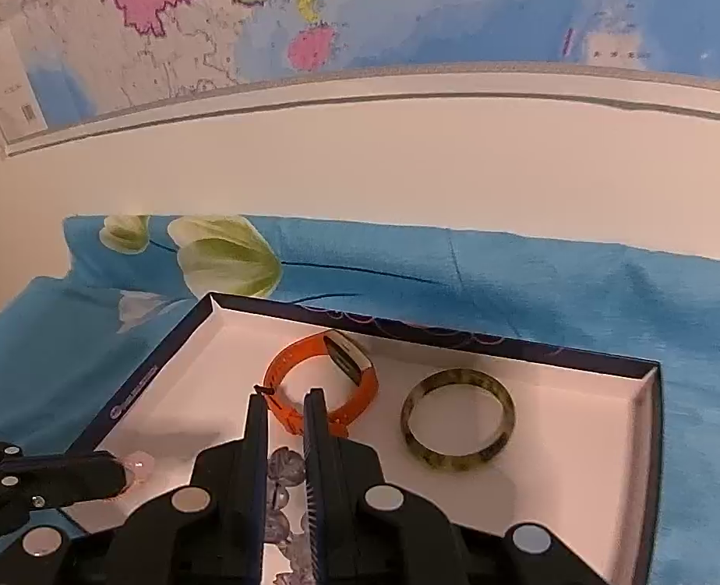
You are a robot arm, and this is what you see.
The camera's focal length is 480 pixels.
> Depth estimate for the surface at (501, 240), please.
1. 306 mm
2. 485 mm
1
> What's the distance between the surface at (287, 230) and the surface at (434, 563)?
1. 325 mm
2. 190 mm
3. 557 mm
1
> closest to cam between the surface at (236, 415) and the surface at (287, 230)?
1. the surface at (287, 230)
2. the surface at (236, 415)
2
> Can you tell me whether the surface at (449, 176) or the surface at (85, 516) is closer to the camera?
1. the surface at (85, 516)
2. the surface at (449, 176)
1
> What margin of depth does the surface at (85, 85) have over the surface at (434, 563)?
1. 1862 mm
2. 562 mm
3. 309 mm
4. 1023 mm
3
> Distance of the surface at (85, 516) relative to the surface at (501, 240)?
1. 203 mm
2. 308 mm
2
